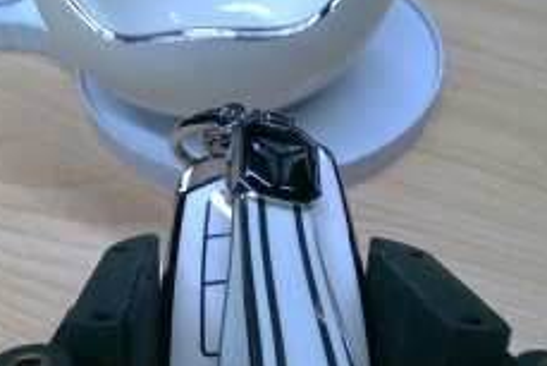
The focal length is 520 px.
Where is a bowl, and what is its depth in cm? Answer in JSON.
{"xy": [192, 41], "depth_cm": 15.3}
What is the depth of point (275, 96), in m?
0.178
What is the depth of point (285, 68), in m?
0.164
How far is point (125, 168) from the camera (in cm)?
22.3
